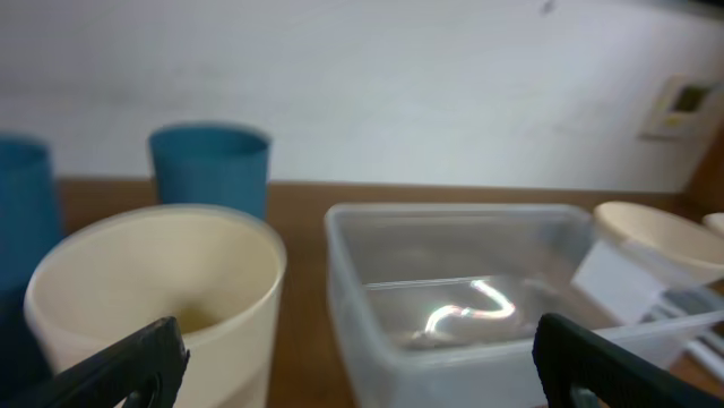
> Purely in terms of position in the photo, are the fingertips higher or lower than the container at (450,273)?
Lower.
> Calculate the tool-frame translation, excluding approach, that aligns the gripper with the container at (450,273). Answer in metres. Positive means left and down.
(-0.105, 0.197)
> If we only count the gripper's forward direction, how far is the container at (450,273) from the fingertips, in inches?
11.4
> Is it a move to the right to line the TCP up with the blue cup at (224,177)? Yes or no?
No.
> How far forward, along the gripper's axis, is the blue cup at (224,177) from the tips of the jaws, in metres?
0.166
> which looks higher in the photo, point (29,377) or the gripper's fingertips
The gripper's fingertips.
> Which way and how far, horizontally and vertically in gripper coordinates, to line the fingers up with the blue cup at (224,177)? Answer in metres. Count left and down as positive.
(0.096, 0.023)
